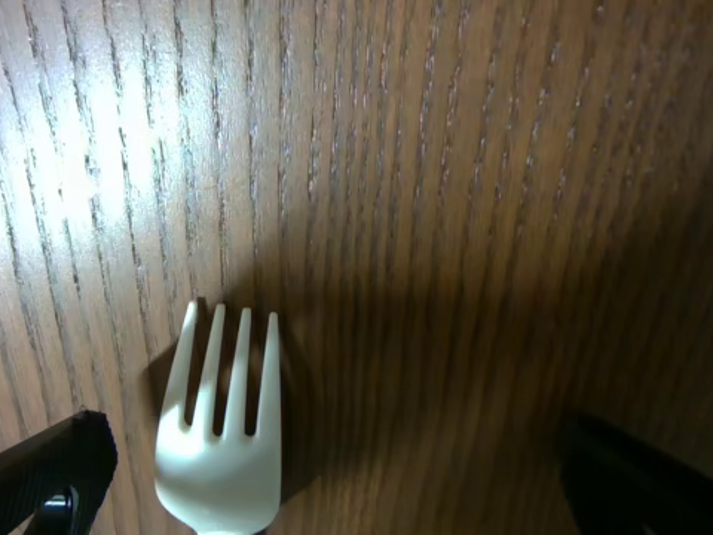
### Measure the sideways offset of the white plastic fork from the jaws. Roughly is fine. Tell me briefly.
21 mm to the left or so.

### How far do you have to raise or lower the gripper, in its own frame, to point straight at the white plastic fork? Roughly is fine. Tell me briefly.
Estimate: 4 mm down.

